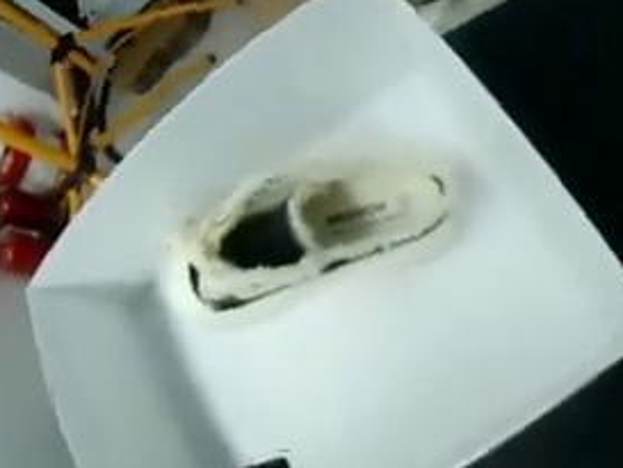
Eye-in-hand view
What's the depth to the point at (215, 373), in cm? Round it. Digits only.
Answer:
43
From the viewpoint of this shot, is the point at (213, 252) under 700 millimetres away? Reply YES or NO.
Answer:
YES
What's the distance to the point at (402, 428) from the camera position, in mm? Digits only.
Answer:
346
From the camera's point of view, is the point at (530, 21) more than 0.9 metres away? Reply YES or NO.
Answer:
NO
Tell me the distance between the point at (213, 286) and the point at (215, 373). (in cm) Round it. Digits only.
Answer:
11
